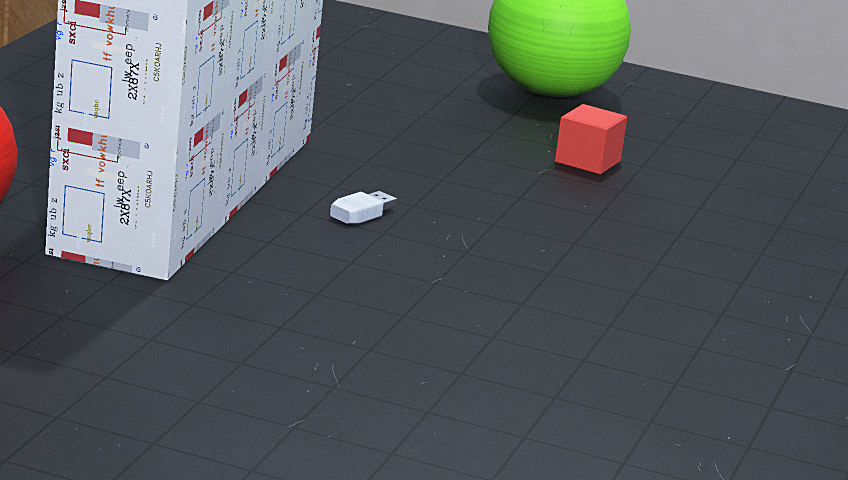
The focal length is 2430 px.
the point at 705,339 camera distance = 1.10 meters
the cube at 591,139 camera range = 1.27 meters
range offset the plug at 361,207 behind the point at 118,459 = 0.24 meters
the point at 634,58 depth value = 3.76 meters
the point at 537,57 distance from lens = 1.35 meters
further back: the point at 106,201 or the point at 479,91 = The point at 479,91
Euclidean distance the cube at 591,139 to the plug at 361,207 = 0.16 meters
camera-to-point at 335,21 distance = 1.47 meters
